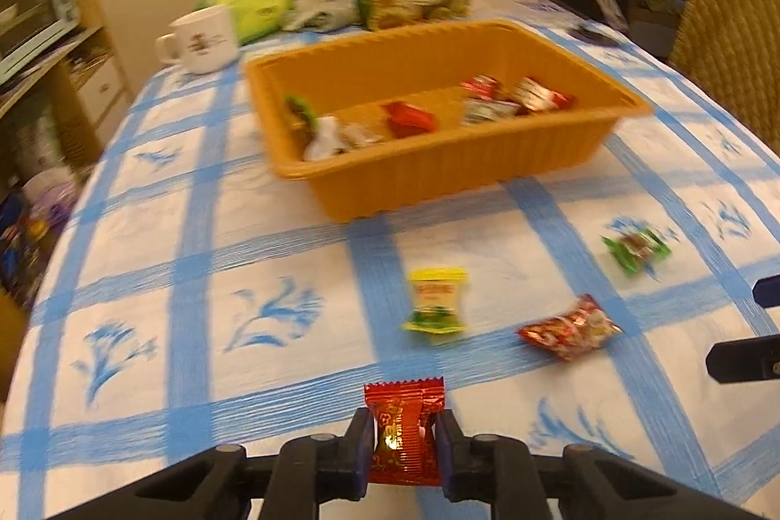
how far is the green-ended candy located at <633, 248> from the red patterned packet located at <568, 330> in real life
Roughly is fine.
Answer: About 9 centimeters.
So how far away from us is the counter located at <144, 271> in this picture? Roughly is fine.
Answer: About 26 centimeters.
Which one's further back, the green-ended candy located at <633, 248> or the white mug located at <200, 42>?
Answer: The white mug.
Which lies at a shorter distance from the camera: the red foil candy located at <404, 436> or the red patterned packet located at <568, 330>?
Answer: The red foil candy.
